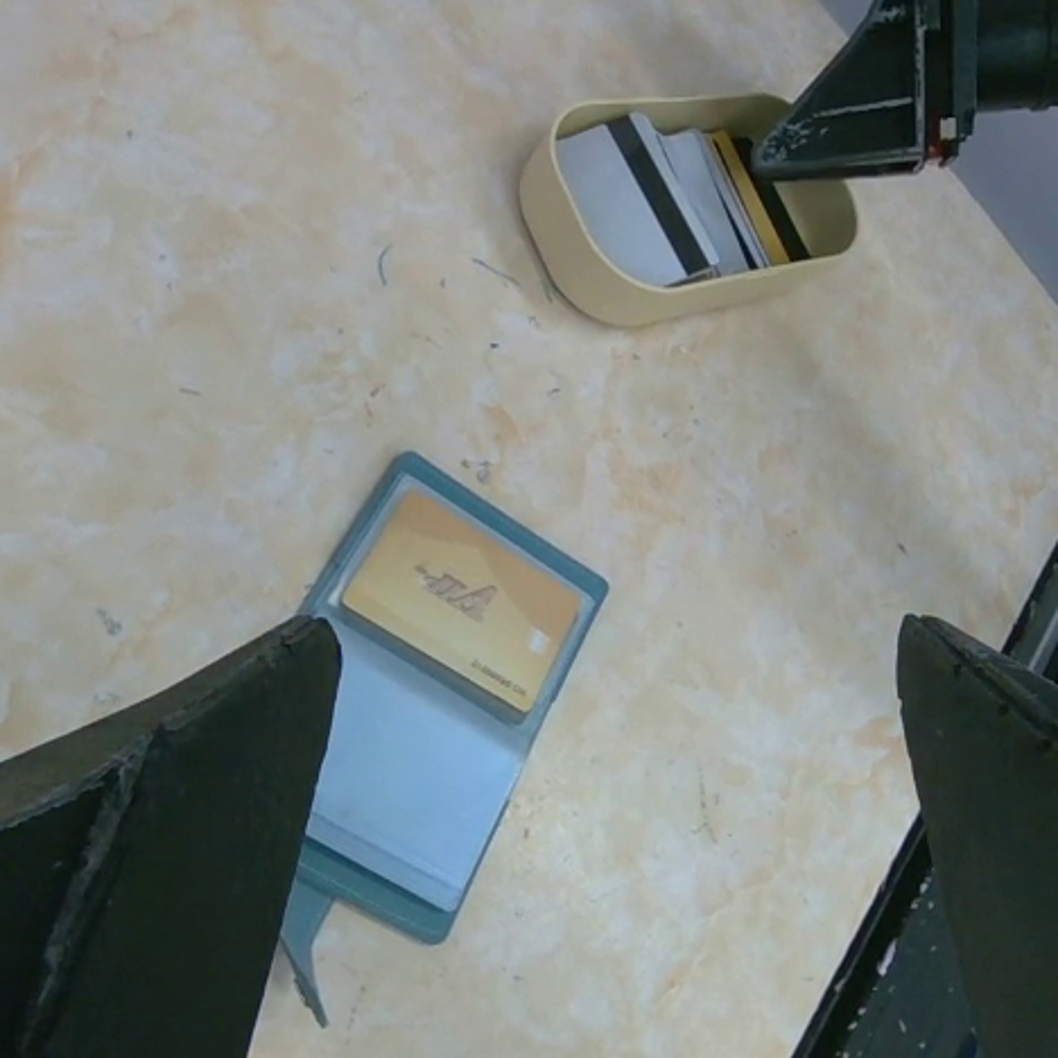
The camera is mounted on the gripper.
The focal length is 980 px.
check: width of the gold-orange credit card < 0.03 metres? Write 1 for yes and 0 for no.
0
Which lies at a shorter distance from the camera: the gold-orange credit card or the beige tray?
The gold-orange credit card, it seems.
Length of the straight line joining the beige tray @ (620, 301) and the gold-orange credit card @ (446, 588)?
Best guess: 0.160 metres.
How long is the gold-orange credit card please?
I'd put the gold-orange credit card at 0.087 metres.
